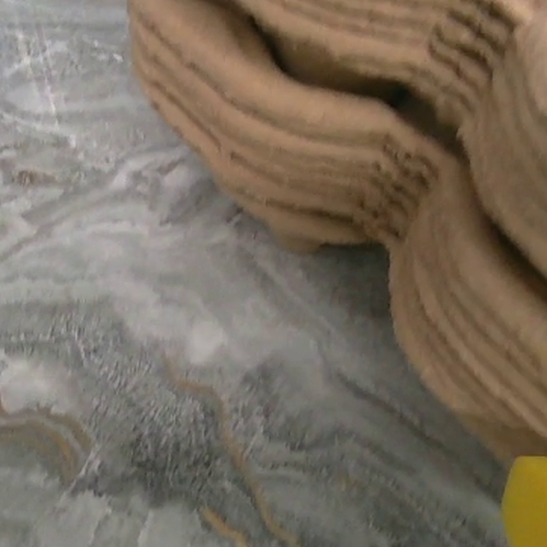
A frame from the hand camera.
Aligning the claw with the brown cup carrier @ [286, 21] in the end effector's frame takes 1.4 centimeters to the right and 6.6 centimeters up.
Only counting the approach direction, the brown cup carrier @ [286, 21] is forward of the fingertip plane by 4.6 centimeters.
